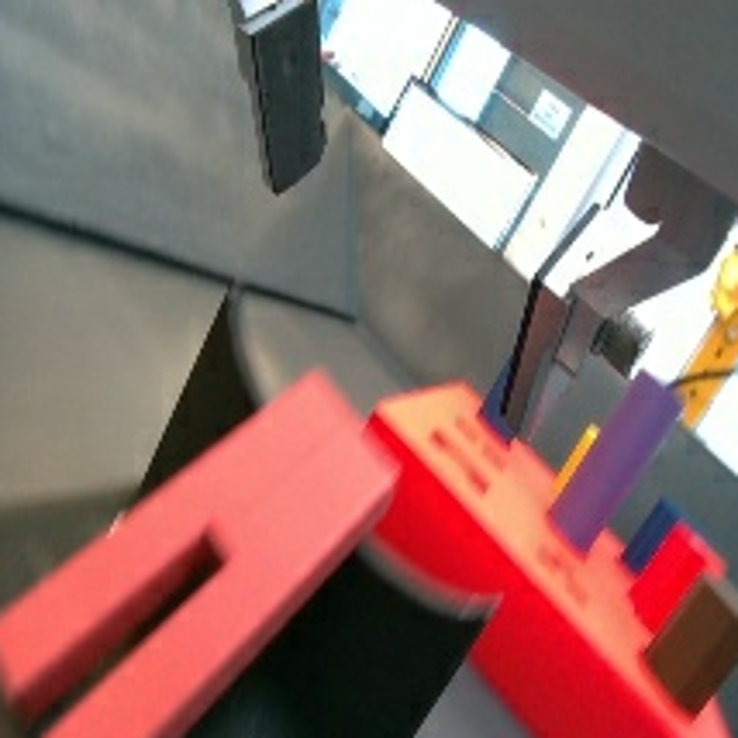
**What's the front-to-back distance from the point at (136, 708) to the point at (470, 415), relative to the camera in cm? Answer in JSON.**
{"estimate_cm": 31.8}

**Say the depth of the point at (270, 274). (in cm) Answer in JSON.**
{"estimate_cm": 49.3}

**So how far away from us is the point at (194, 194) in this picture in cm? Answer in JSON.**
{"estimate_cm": 41.6}

